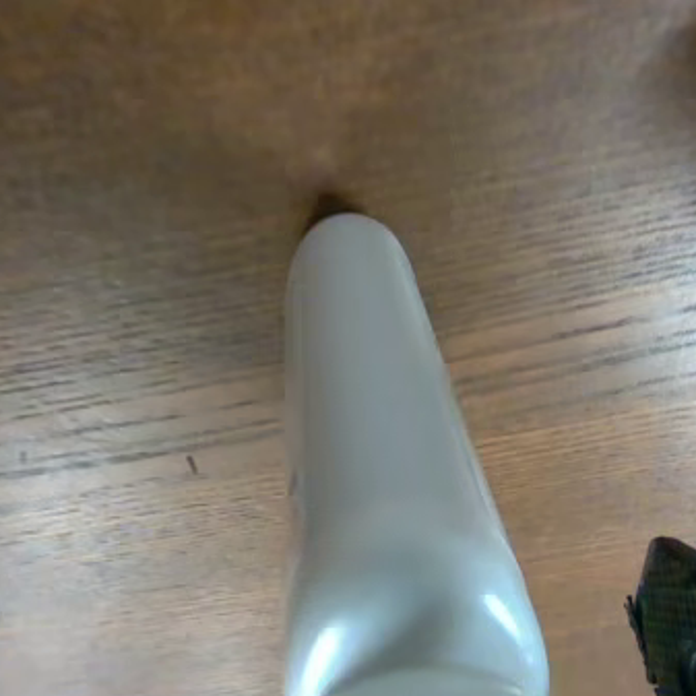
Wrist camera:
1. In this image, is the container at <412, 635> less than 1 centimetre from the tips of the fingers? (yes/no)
No
